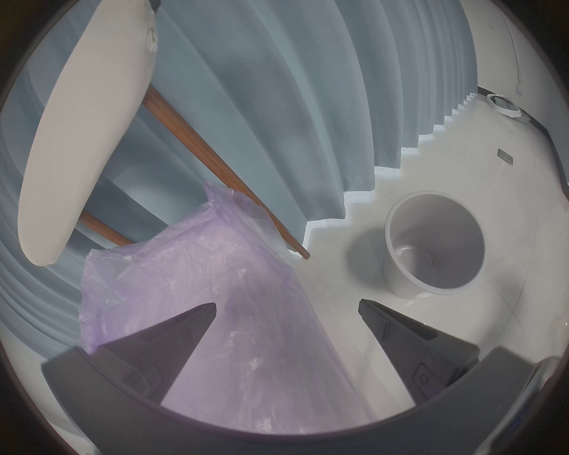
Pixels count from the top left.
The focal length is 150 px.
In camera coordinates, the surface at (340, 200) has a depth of 48.2 cm.
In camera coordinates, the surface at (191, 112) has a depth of 17.9 cm.
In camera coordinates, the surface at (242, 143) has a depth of 27.9 cm.
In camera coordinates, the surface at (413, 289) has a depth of 23.6 cm.
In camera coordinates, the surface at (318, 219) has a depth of 59.7 cm.
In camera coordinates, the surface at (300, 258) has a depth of 59.1 cm.
